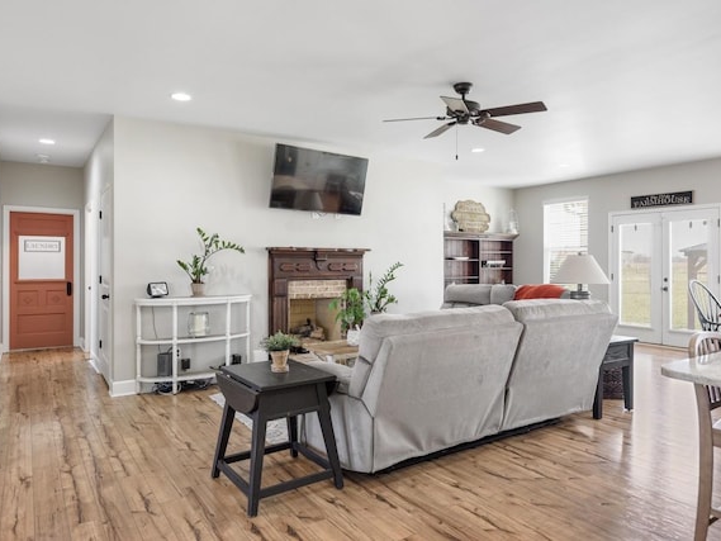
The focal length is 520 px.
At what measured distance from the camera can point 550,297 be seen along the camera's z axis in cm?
549

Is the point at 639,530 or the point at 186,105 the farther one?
the point at 186,105

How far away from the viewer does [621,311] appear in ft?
26.2

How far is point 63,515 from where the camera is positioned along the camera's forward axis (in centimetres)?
249

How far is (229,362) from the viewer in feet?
17.3

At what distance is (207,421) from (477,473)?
212 centimetres

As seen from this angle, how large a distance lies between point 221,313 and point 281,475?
2731 millimetres

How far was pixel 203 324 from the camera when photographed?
16.6 ft

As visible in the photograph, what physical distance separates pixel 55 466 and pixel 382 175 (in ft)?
15.5

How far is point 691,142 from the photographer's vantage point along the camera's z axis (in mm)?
5894

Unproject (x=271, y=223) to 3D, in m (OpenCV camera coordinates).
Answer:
(-0.98, -0.52, 5.75)

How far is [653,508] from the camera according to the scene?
2485mm

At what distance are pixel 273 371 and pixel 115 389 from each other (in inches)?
110

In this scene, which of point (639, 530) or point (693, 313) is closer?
point (639, 530)

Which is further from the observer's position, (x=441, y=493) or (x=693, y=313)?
(x=693, y=313)

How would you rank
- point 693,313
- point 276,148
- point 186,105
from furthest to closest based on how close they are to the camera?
1. point 693,313
2. point 276,148
3. point 186,105

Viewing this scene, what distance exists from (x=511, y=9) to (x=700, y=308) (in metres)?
4.77

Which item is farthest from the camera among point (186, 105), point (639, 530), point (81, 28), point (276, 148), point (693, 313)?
point (693, 313)

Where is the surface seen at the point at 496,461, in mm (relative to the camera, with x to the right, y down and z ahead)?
(812, 1145, 3099)

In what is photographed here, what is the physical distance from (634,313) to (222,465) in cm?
698

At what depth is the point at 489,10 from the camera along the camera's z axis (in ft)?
9.36

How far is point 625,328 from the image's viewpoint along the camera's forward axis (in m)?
7.92

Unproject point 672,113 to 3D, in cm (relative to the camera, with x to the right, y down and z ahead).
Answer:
(287, -145, 474)
